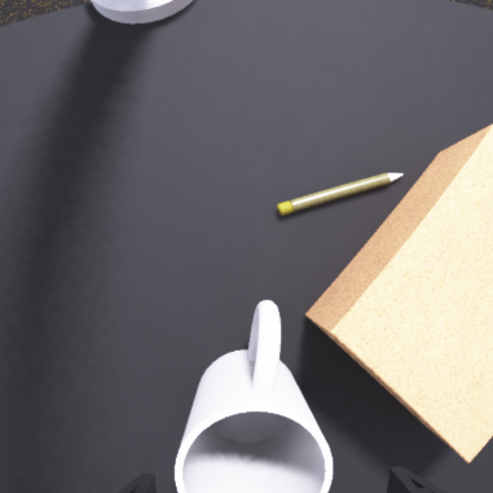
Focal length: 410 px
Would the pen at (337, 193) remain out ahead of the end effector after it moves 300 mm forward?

no

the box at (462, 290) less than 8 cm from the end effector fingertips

no

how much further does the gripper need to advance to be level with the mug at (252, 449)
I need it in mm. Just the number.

128

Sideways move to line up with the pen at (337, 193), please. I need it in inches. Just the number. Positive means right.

+2

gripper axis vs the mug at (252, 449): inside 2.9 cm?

no

